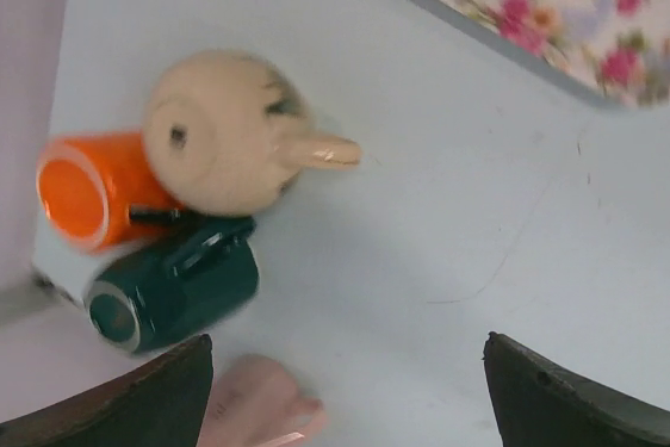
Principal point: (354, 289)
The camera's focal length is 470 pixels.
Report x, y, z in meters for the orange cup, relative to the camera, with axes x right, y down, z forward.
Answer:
(-0.177, -0.075, 0.312)
